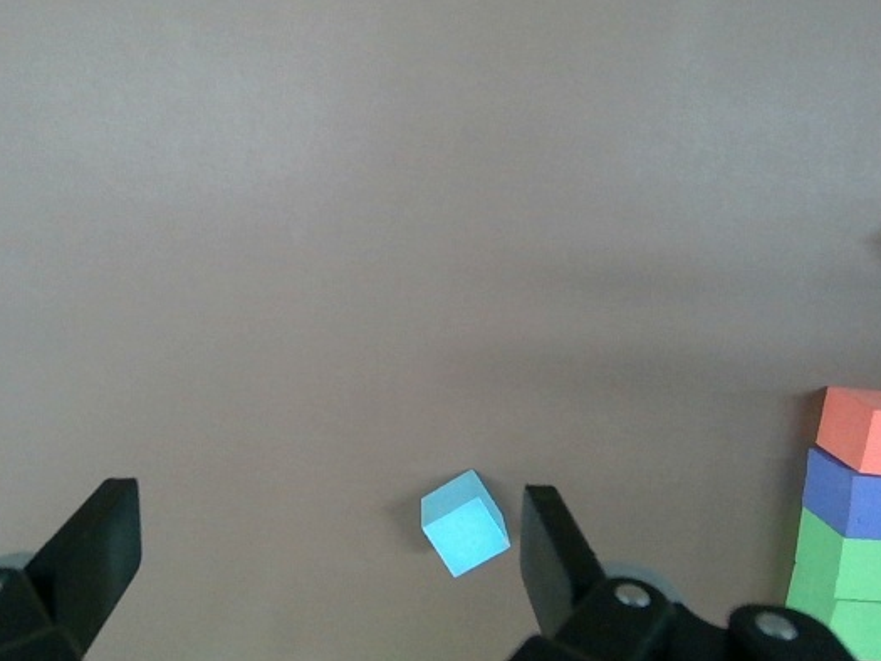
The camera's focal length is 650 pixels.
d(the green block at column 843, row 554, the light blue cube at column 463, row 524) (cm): 35
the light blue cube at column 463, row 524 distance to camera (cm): 60
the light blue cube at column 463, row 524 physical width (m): 0.07
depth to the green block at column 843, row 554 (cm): 59
